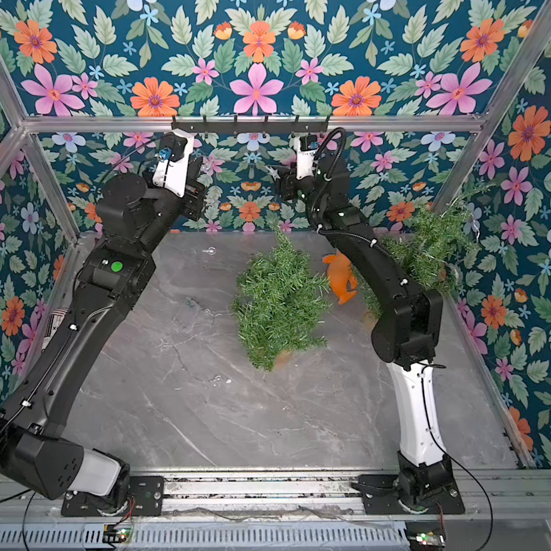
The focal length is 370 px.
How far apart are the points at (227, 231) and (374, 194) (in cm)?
48.4
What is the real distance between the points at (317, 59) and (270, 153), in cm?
26.7
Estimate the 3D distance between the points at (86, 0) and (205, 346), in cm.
81.8
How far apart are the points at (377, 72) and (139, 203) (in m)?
0.72
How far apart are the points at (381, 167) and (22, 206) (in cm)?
101.6
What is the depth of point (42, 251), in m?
1.10
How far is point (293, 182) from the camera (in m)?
0.83
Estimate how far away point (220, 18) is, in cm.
76.8
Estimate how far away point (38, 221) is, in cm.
108.4
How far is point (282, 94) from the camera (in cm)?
89.8
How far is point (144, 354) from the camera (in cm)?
96.4
